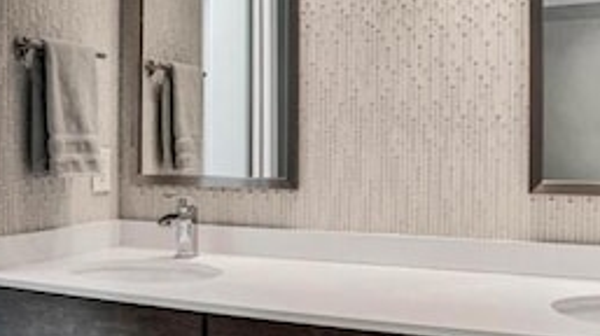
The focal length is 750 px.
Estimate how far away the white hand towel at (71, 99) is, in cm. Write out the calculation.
Opposite edges: (72, 42), (77, 174)
Real size ≈ 35.7 cm
Size in the image = √((77 − 72)² + (174 − 42)²) = 132 px
Depth = focal length × real size ÷ size in the image = 750 × 35.7 ÷ 132 = 202.8 cm
